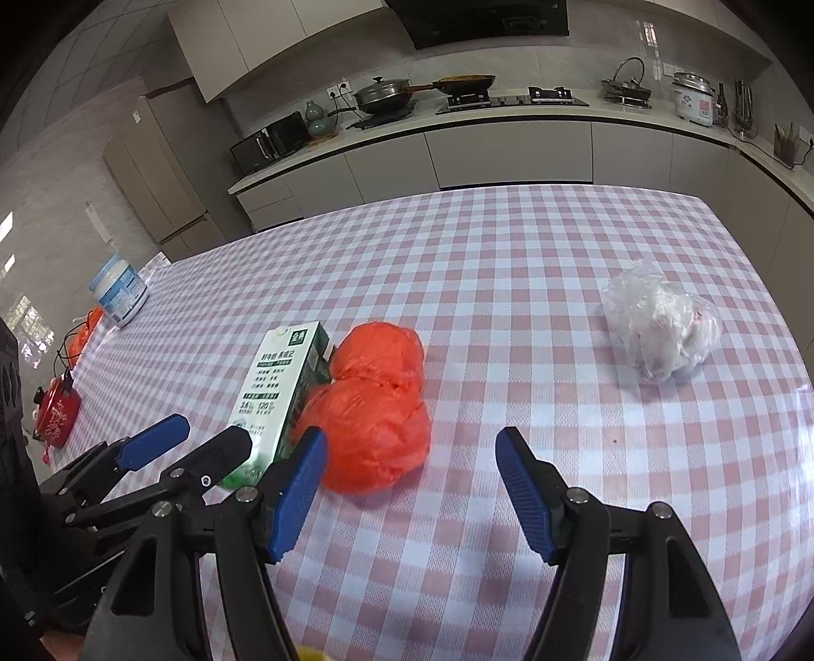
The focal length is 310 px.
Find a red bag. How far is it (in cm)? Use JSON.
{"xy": [380, 352], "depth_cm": 17.4}
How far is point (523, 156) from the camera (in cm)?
116.6
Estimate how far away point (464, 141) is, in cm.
117.9
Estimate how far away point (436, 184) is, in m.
1.403
